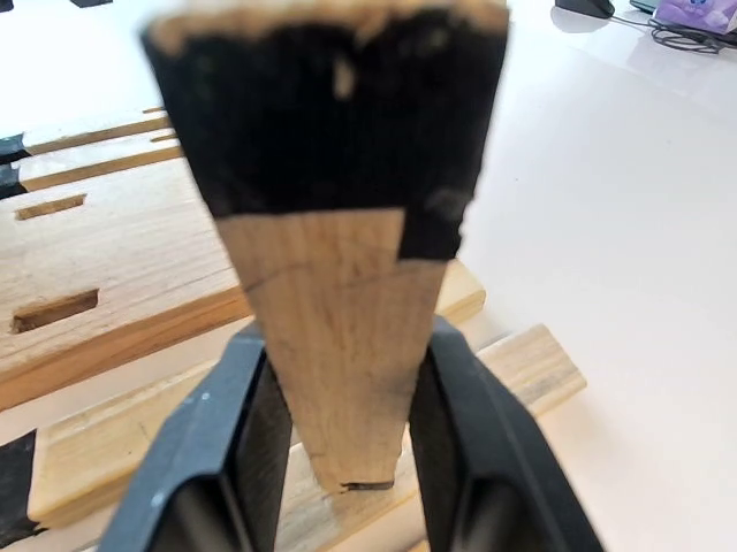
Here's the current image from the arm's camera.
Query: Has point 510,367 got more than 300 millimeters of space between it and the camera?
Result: No.
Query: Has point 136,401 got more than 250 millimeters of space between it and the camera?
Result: No.
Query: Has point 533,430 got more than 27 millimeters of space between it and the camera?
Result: Yes.
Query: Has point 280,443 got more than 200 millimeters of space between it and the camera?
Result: No.
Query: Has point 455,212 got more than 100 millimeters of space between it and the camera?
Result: No.
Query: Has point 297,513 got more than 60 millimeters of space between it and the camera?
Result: Yes.
